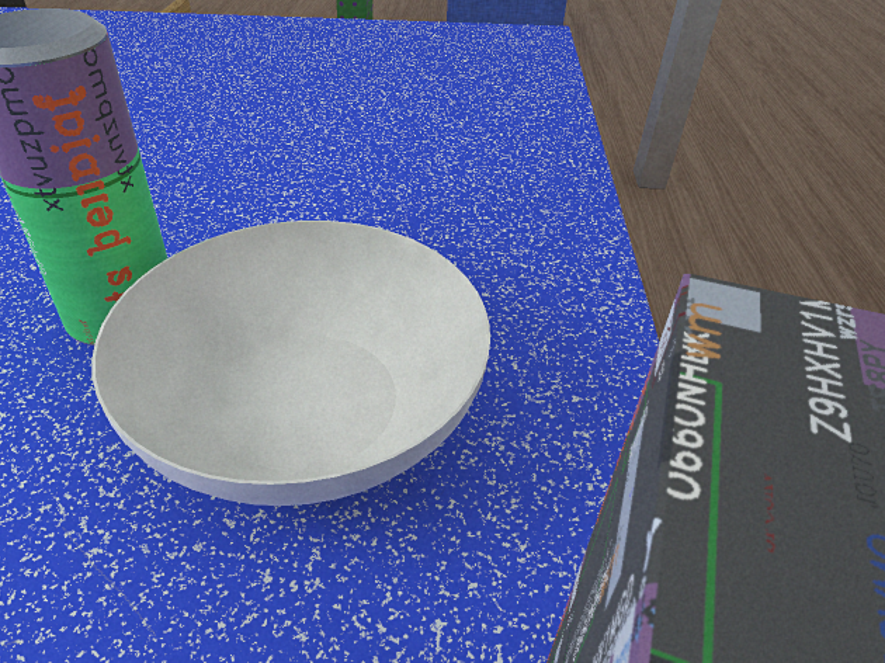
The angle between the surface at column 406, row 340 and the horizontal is 34 degrees.
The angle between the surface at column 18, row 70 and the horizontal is 88 degrees.
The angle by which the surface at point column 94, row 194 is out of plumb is 0 degrees.
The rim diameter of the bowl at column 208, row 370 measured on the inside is 6 inches.
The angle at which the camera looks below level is 41 degrees.
